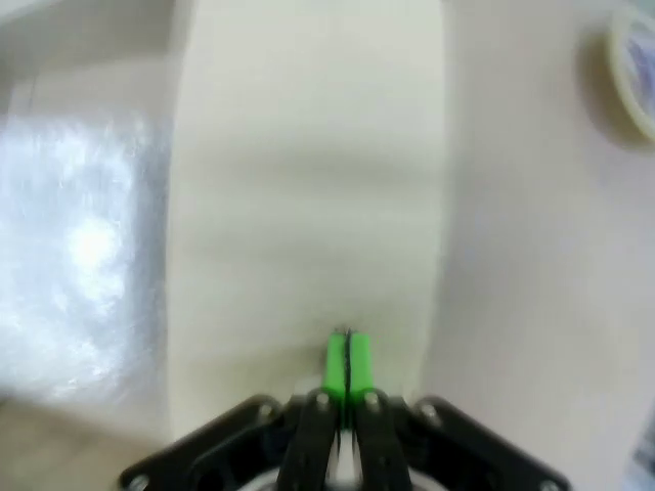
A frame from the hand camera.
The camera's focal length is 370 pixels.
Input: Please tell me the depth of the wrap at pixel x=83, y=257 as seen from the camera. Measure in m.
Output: 0.25
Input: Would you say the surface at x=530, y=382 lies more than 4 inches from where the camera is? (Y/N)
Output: Y
